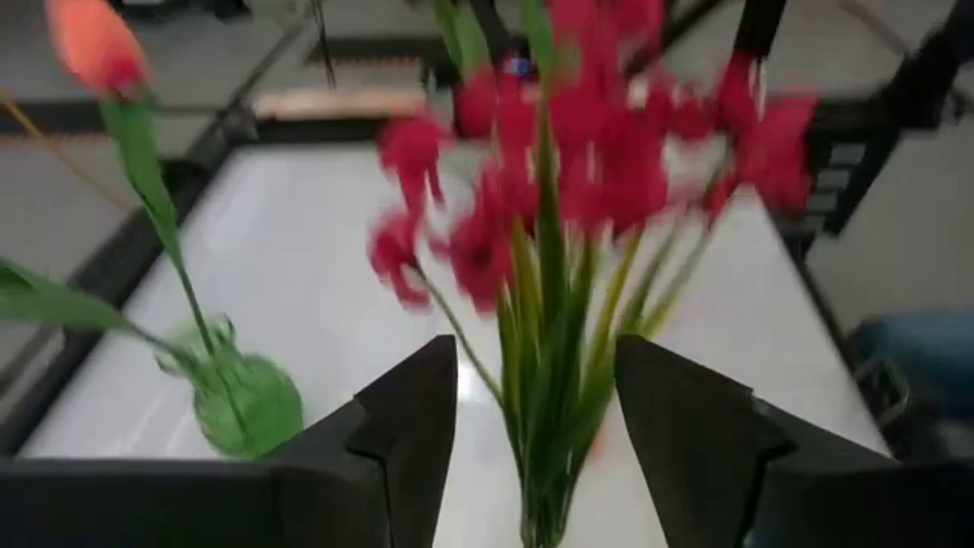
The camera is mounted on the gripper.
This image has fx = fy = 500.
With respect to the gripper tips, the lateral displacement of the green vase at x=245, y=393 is 190mm to the left.
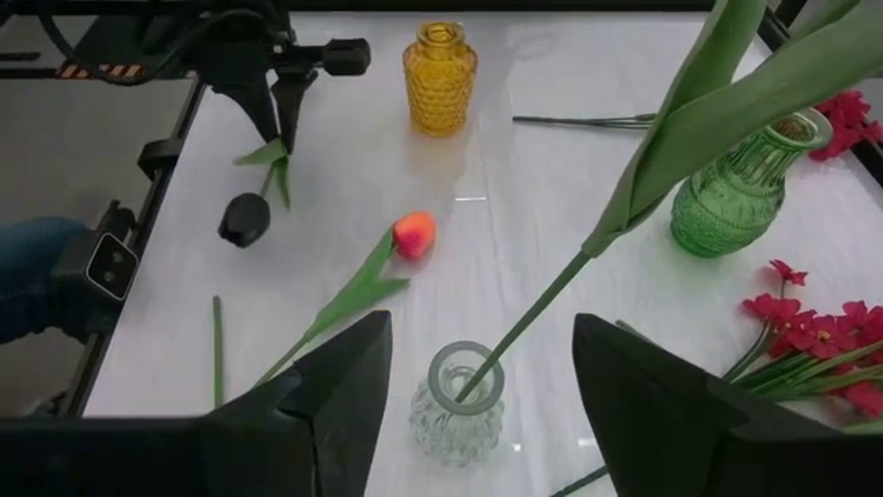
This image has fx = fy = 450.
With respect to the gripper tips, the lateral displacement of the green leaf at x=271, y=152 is 167mm to the left.
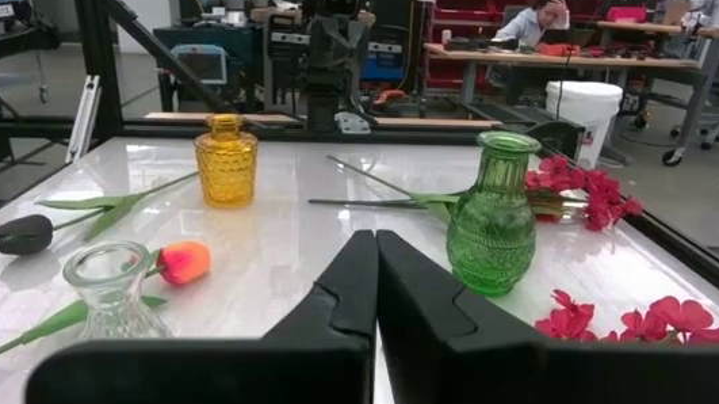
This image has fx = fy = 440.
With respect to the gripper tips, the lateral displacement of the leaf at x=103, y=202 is 258mm to the left.
